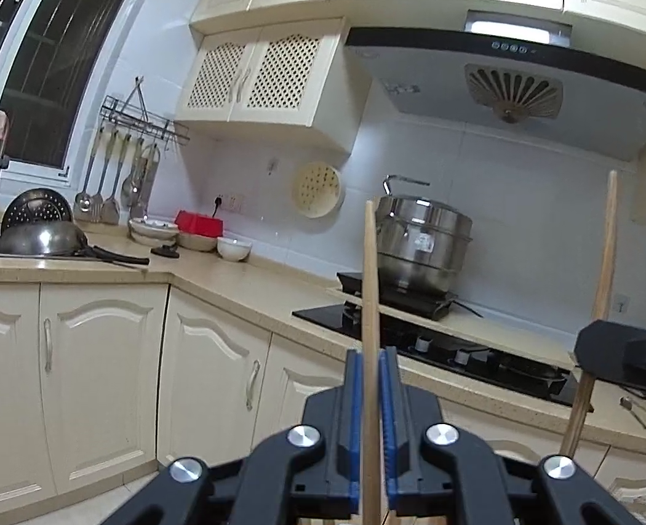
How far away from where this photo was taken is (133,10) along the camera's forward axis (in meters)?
1.170

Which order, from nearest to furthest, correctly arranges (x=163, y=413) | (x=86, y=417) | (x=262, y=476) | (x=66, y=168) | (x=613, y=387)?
(x=262, y=476) → (x=613, y=387) → (x=86, y=417) → (x=163, y=413) → (x=66, y=168)

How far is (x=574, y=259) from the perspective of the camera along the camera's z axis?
1049 mm

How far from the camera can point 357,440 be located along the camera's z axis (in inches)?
3.14

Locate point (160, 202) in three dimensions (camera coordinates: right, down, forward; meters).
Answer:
(-0.750, -0.271, 1.617)

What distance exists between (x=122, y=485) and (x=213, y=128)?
4.744ft

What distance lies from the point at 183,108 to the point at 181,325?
988 millimetres

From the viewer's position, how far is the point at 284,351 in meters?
0.883

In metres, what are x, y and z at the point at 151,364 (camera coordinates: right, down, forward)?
(-0.548, 0.314, 1.082)

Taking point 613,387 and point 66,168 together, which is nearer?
point 613,387

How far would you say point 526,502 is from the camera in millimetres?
56

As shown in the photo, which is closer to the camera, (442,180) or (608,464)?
(608,464)

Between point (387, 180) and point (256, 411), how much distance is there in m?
0.716

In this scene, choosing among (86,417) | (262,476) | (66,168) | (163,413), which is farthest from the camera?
(66,168)

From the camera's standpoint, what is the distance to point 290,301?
108.7 cm

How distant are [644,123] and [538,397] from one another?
0.775 meters

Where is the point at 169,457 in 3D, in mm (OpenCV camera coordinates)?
(-553, 668, 1119)

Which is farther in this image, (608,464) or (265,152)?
(265,152)

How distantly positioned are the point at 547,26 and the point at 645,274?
2.809ft

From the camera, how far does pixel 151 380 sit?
3.581 ft

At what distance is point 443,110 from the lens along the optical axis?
3.955 ft

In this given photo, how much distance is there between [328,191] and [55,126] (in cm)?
115.8

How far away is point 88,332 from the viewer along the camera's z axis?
0.860m
